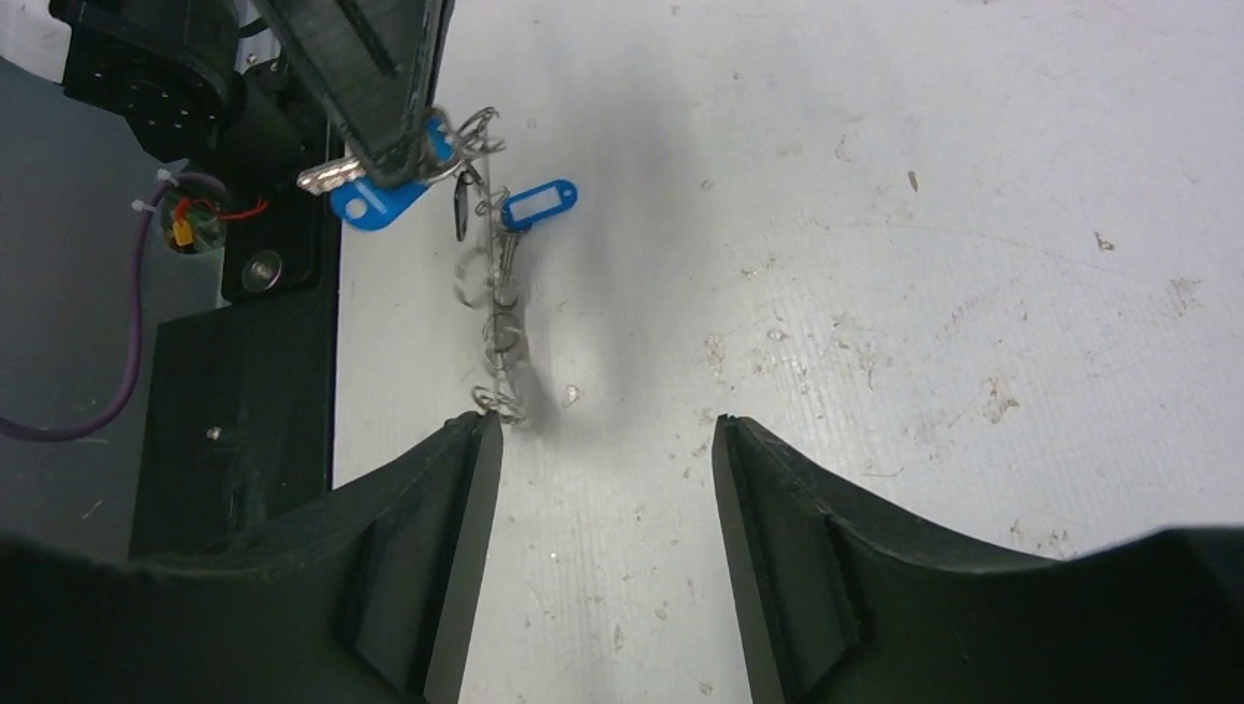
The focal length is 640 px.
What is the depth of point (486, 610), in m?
0.318
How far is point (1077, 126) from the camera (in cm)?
32.5
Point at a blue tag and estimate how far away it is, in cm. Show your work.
Location: (550, 198)
Edges: (502, 218), (577, 191)
Apparent span = sqrt((577 - 502)**2 + (218 - 191)**2) = 80 px
Physical span ~ 4.8 cm
Depth = focal length * physical span / apparent span = 640 * 4.8 / 80 = 38.4 cm
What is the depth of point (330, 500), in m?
0.091
